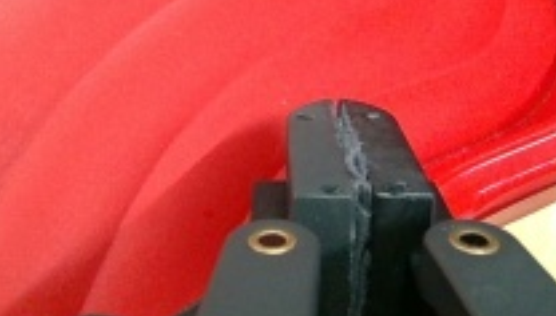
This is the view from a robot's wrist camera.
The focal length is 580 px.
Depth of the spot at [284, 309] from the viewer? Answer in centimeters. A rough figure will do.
6 centimeters
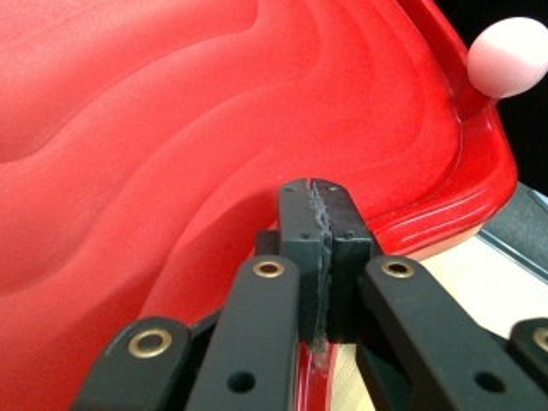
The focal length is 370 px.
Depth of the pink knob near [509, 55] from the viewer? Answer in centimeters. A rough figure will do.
16 centimeters
